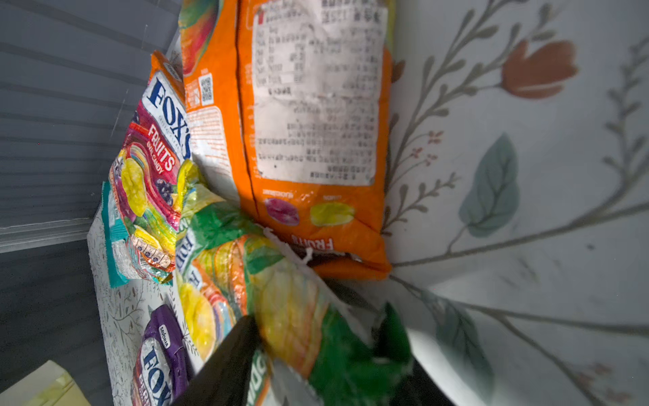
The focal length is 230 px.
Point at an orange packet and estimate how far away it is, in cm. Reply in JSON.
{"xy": [314, 54], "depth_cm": 8.1}
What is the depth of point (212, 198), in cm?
11.5
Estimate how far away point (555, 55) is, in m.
0.06
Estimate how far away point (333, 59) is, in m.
0.08
